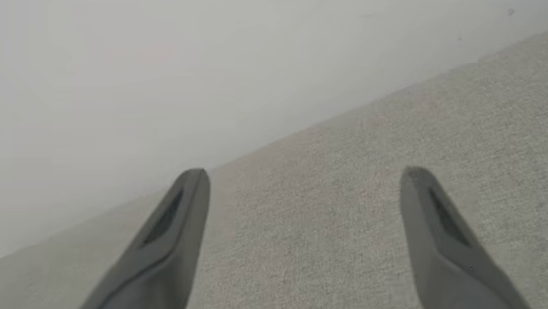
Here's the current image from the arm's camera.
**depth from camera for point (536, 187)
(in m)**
Approximately 0.259 meters.

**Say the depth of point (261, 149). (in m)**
0.451 meters from the camera.

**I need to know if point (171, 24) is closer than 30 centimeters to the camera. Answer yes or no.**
no

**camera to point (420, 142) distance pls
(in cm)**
Roughly 33.6 centimeters.

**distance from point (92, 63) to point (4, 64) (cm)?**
About 11.3 centimeters apart.

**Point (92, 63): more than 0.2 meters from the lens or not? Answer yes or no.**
yes

